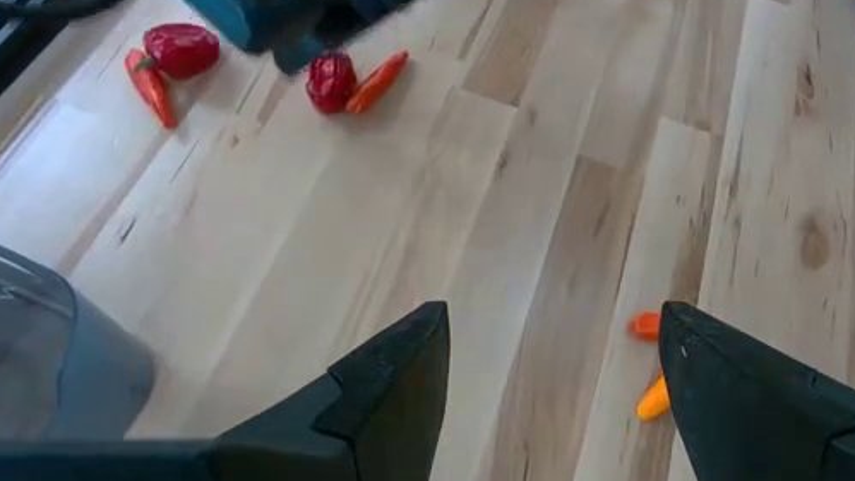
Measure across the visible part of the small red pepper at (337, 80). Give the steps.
True span ≈ 2.9 cm
Endpoints: (306, 91), (355, 75)
Apparent span = √((355 - 306)² + (91 - 75)²) = 52 px
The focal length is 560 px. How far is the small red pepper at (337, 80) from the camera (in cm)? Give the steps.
Distance = focal length · true span / apparent span = 560 · 2.9 / 52 = 31.2 cm
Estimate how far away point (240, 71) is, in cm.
33.5
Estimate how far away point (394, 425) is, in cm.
7.0
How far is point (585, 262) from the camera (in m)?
0.31
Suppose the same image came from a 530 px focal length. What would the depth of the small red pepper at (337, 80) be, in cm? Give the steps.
Distance = focal length · true span / apparent span = 530 · 2.9 / 52 = 29.6 cm
